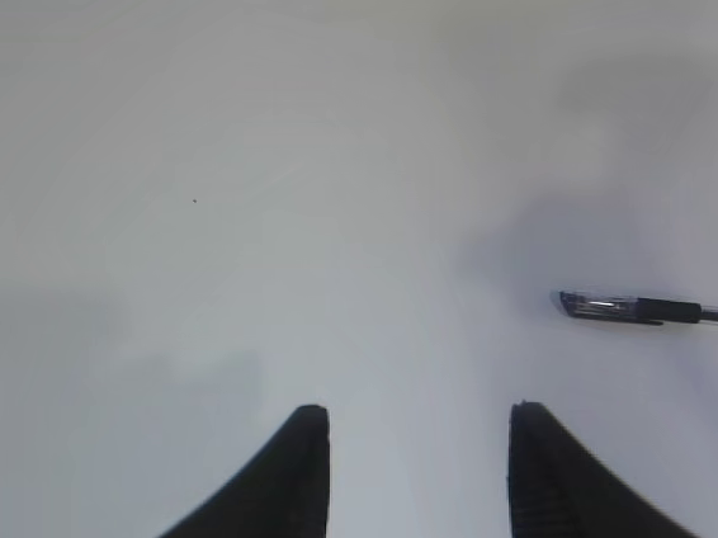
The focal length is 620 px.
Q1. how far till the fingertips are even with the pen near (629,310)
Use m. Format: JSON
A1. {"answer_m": 0.190}

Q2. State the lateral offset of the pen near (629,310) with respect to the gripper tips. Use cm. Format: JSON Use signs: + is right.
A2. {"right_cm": 10.9}

